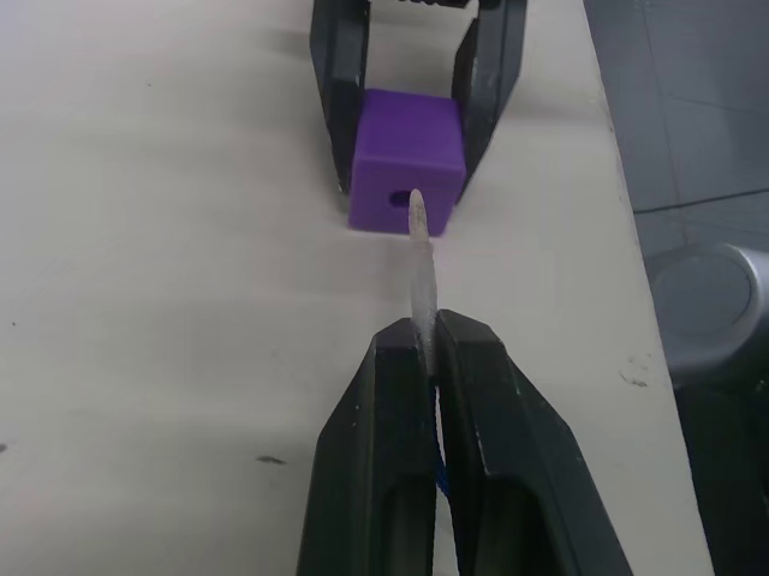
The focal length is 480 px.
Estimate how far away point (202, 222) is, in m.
0.135
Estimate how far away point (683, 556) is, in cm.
10.2
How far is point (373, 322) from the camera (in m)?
0.124
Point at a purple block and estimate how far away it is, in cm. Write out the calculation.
Pixel: (410, 132)
Endpoints: (353, 157), (465, 172)
Apparent size = sqrt((465 - 353)^2 + (172 - 157)^2) = 113 px
True size ≈ 2.9 cm
Distance from the camera = focal length * true size / apparent size = 480 * 2.9 / 113 = 12.3 cm
